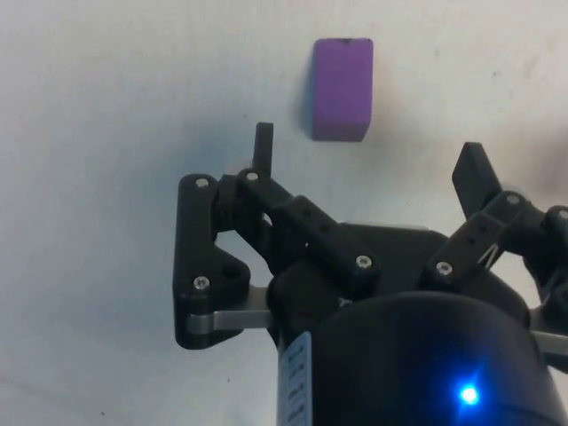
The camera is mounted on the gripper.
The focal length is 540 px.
In this picture, how far from the camera is the block located at (342, 87) (centimetres)? Answer in a sentence.
=> The block located at (342, 87) sits 27 cm from the camera.
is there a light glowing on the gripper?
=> yes, there's a bright light glowing on it.
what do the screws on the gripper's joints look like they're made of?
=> they look like they're made of metal.
Roughly how far is the block located at (342, 87) from the spot at pixel (224, 222) in the actual scene (centimetres)? Answer in a sentence.
=> The segment joining the block located at (342, 87) and the spot at pixel (224, 222) has a length of 12 cm.
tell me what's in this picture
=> a black robot gripper with its fingers open is over a pale surface, with a purple block lying in front of it.
In this picture, how far from the camera is the spot at pixel (192, 18) (centimetres)? Answer in a sentence.
=> From the lens, the spot at pixel (192, 18) is about 27 cm away.
Looking at this photo, would you say the spot at pixel (153, 335) is nearer to the camera than the spot at pixel (224, 222)?
=> No.
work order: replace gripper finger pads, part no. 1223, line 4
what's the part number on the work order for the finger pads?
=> the part number is 1223.
